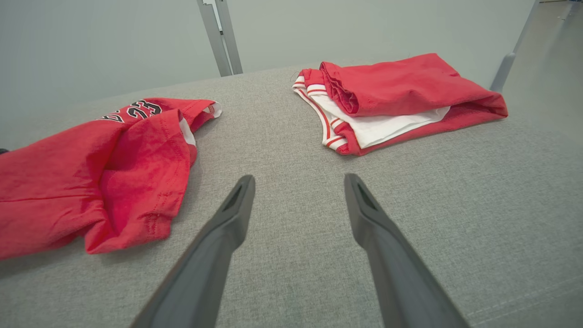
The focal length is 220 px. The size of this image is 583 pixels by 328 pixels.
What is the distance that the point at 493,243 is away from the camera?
0.554 ft

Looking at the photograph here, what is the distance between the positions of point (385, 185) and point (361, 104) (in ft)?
0.270

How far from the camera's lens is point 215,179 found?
0.730 ft

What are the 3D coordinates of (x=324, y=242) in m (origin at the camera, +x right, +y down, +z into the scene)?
(0.026, 0.062, 0.177)

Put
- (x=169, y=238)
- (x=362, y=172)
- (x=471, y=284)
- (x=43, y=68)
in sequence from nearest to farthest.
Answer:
(x=471, y=284) < (x=169, y=238) < (x=362, y=172) < (x=43, y=68)

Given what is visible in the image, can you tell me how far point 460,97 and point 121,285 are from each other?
0.360m

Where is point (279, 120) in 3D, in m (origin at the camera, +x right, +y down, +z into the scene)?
(-0.015, -0.055, 0.287)

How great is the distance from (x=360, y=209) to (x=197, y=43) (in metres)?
0.759

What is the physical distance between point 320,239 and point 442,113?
203 millimetres

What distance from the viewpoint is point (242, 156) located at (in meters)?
0.243

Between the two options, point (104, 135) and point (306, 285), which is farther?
point (104, 135)

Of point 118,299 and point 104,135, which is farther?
point 104,135

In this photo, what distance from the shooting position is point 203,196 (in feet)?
0.689

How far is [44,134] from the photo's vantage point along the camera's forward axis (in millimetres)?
328

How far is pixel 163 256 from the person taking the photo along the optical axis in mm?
176

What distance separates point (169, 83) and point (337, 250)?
77.7 centimetres

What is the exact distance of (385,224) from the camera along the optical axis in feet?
0.252

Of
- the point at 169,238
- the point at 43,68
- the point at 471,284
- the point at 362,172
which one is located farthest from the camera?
the point at 43,68

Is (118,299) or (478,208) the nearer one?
(118,299)

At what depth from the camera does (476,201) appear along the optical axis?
0.191 metres

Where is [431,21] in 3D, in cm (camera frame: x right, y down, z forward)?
(45.0, -45.6, 70.2)

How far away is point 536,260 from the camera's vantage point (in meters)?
0.161

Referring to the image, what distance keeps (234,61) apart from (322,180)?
650 millimetres
